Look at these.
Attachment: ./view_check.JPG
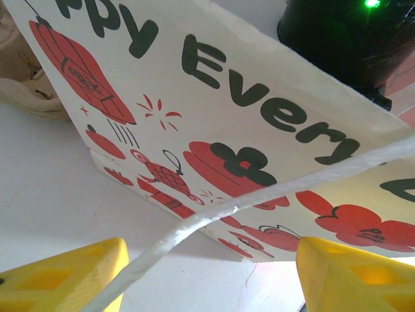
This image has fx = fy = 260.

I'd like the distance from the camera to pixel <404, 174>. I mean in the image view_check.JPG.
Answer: ~78 mm.
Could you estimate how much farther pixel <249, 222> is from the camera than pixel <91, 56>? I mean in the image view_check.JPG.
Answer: ~70 mm.
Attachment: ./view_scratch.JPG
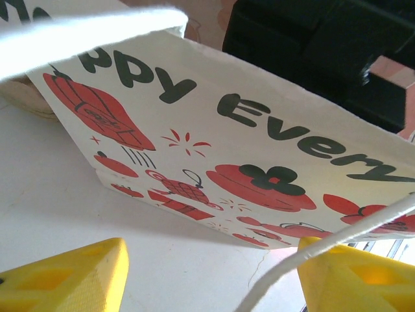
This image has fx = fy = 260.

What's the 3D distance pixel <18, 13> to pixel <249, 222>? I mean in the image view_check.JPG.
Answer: ~175 mm.
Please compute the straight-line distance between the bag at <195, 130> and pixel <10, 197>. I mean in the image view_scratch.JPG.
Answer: ~266 mm.
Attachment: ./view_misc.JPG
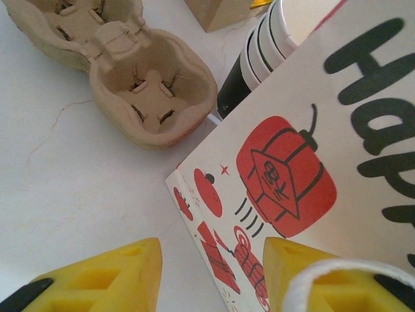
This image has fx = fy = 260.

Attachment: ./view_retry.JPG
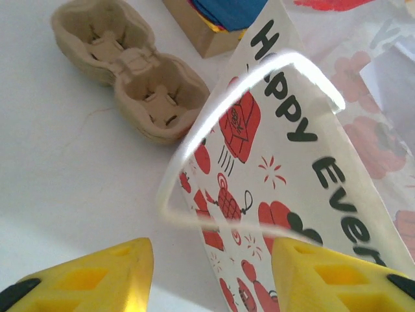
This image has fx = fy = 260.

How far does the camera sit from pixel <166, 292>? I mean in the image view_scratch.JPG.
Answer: ~266 mm.
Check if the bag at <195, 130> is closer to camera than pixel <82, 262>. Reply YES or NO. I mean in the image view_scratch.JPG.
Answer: NO.
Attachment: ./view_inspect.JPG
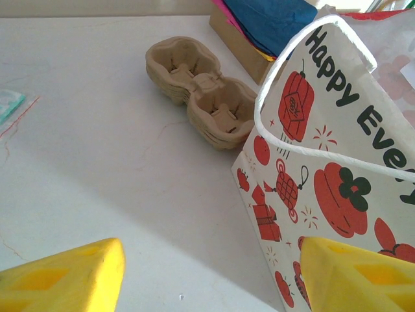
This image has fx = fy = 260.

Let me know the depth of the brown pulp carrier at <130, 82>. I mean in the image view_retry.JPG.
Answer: ~305 mm.
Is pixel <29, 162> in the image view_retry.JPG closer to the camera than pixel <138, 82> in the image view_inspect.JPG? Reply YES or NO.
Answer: YES.
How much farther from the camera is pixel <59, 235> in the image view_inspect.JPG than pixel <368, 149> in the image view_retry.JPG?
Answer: 78 mm.
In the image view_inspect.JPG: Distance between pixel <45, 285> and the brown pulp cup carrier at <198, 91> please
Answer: ~340 mm.
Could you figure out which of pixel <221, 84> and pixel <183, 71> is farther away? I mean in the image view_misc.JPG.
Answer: Pixel <221, 84>.
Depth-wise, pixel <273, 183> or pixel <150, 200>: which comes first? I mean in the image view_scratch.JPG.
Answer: Pixel <273, 183>.
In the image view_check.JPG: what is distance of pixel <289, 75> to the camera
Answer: ~70 mm.
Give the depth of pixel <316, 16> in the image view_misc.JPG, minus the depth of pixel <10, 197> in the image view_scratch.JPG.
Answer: -74 mm.
